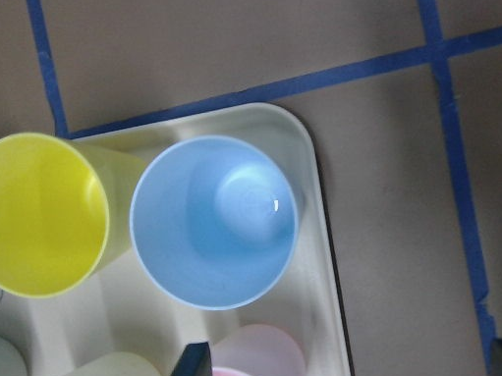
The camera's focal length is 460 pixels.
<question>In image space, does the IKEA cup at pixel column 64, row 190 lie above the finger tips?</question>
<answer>Yes</answer>
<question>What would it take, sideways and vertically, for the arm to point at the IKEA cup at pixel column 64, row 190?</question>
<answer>160 mm left and 43 mm up</answer>
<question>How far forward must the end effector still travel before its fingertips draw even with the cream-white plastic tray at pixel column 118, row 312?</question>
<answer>Around 132 mm</answer>
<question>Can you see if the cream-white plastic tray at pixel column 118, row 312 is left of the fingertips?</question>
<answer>Yes</answer>
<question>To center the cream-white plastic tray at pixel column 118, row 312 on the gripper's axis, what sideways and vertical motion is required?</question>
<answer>140 mm left and 40 mm down</answer>
